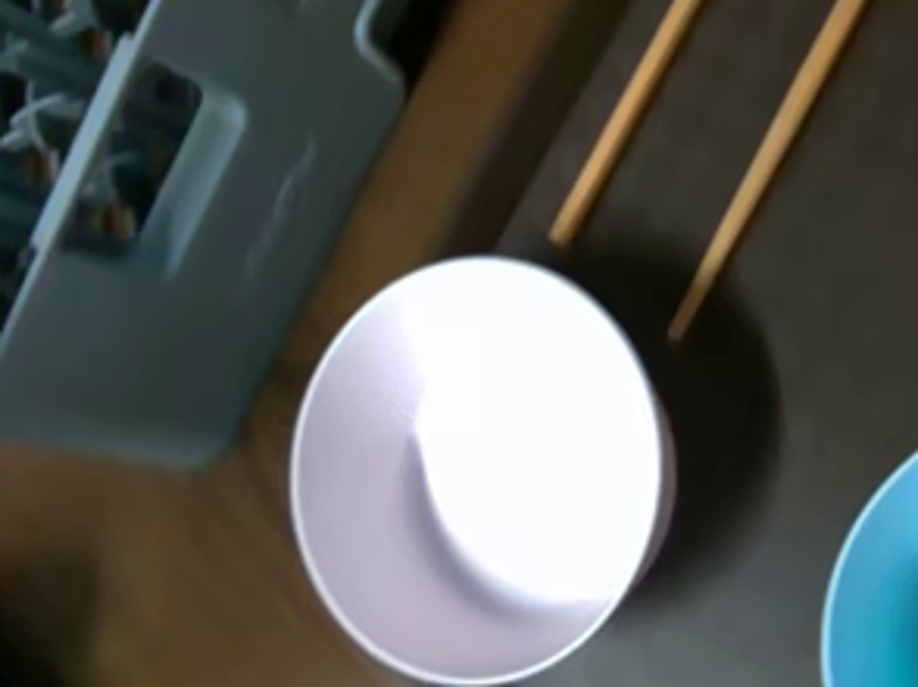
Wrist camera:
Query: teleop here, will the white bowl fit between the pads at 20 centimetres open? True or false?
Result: True
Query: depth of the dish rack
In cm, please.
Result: 28.8
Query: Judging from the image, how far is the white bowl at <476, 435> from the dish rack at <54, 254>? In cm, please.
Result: 13.4
